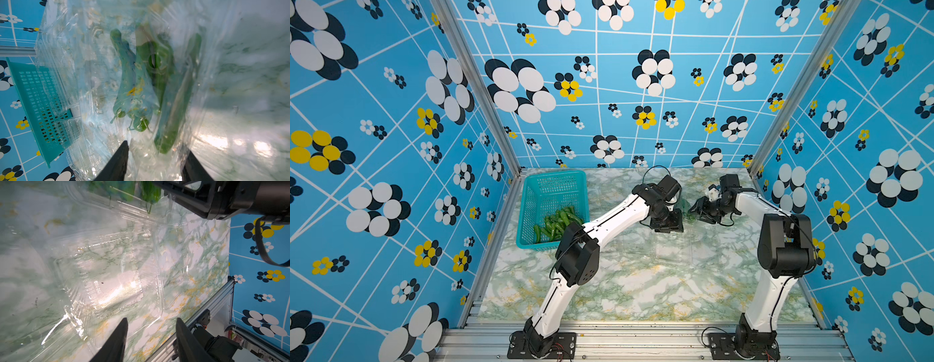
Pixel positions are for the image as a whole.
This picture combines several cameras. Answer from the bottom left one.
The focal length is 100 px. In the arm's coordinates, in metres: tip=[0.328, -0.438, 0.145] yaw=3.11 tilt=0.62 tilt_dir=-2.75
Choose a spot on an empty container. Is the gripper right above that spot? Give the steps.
Empty container: at (109, 274)
Where the gripper would land: (113, 281)
Offset right in the image ≈ -0.007 m
Offset up in the image ≈ 0.015 m
Image right, in the arm's axes = (cos(yaw), sin(yaw)) = (cos(3.11), sin(3.11)) = (-1.000, 0.032)
Image up, in the arm's axes = (-sin(yaw), cos(yaw)) = (-0.032, -1.000)
Move = offset right × image right + offset up × image up = -0.007 × (-1.000, 0.032) + 0.015 × (-0.032, -1.000) = (0.007, -0.015) m
Goal = tip + move = (0.328, -0.438) + (0.007, -0.015) = (0.335, -0.453) m
Length of the move = √(0.007² + (-0.015)²) = 0.017 m
Lined up (within 0.02 m)? 0.017 < 0.02, so yes
